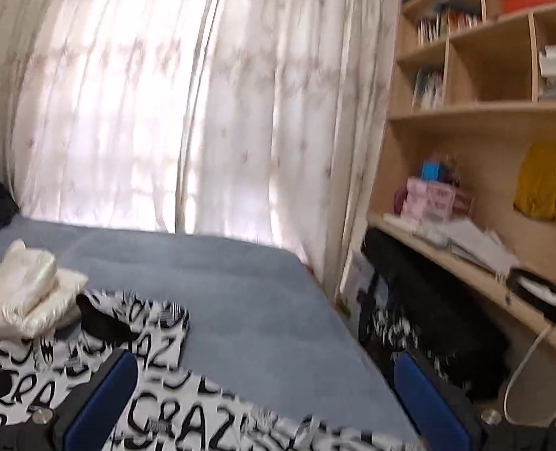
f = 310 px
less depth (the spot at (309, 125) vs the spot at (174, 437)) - the spot at (174, 437)
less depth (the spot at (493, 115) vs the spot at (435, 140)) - the spot at (493, 115)
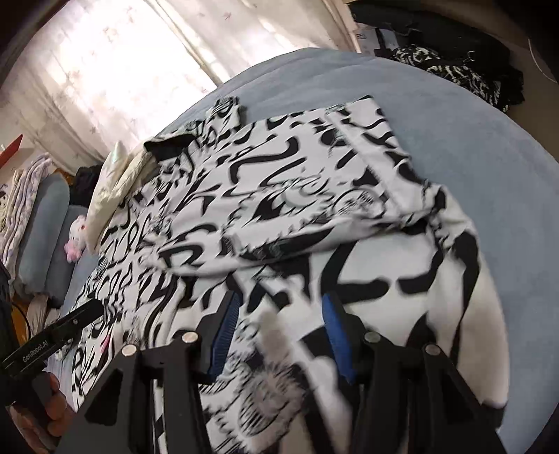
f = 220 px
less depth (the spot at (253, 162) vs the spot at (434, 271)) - the spot at (434, 271)
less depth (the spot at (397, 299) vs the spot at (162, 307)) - the spot at (397, 299)
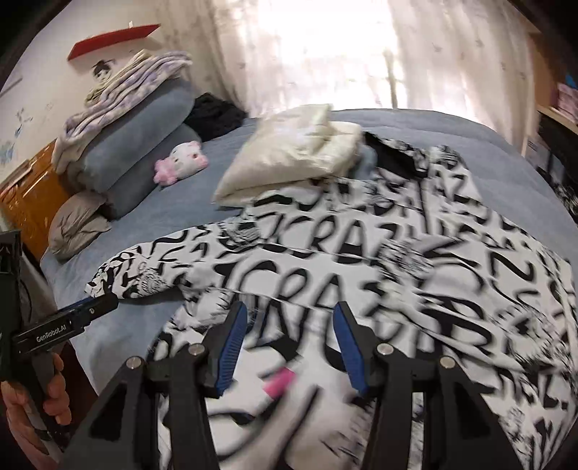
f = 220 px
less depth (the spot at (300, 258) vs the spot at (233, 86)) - the spot at (300, 258)
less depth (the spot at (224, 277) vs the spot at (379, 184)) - the spot at (224, 277)
